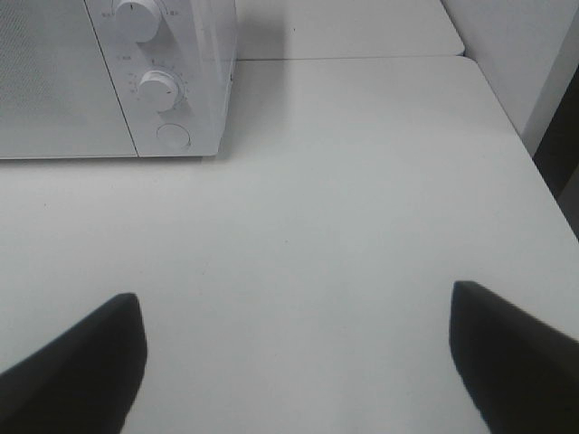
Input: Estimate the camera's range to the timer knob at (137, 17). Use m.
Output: 0.396 m
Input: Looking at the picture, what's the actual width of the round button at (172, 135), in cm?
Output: 3.5 cm
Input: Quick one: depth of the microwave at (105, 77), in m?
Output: 0.455 m
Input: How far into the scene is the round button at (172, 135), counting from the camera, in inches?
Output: 19.8 in
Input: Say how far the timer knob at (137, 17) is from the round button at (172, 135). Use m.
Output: 0.137 m
